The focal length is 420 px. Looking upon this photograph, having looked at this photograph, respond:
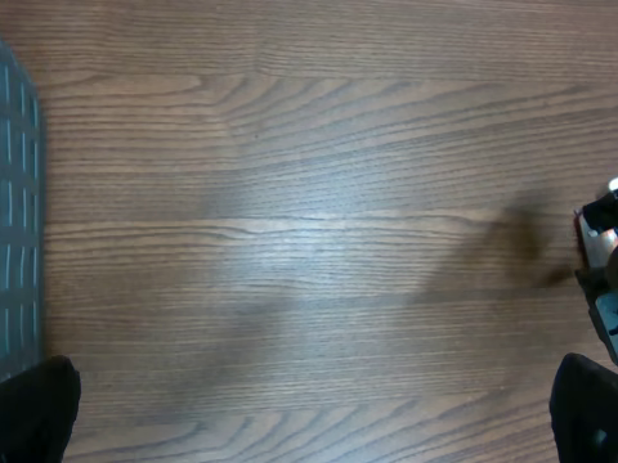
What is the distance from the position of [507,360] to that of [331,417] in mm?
168

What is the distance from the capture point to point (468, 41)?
0.40 m

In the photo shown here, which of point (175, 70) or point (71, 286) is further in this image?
point (175, 70)

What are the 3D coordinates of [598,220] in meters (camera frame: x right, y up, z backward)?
(0.199, 0.008, -0.289)

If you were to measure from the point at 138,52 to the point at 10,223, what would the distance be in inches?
6.89

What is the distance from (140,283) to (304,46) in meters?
0.24

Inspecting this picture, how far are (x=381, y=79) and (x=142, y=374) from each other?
0.32 meters

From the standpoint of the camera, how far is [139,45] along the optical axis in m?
0.34

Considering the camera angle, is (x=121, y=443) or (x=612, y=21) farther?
(x=612, y=21)

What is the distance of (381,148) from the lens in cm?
37.2

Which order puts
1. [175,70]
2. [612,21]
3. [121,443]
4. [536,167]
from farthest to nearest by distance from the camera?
[612,21] → [536,167] → [175,70] → [121,443]

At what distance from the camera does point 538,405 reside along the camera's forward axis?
380 millimetres

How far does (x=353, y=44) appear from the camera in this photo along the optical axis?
376 mm

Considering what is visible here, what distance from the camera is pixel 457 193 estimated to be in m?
0.38

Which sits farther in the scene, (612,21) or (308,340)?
(612,21)

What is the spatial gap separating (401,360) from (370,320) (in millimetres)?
44

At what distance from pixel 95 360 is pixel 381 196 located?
269 mm

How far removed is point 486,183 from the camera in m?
0.39

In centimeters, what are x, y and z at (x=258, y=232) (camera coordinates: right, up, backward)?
(-4.2, -0.1, -34.9)

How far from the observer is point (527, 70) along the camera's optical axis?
0.40 m

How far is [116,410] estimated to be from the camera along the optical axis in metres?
0.32

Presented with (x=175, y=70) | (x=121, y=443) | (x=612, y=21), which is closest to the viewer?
(x=121, y=443)

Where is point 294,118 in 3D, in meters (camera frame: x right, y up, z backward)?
(-0.013, 0.097, -0.361)
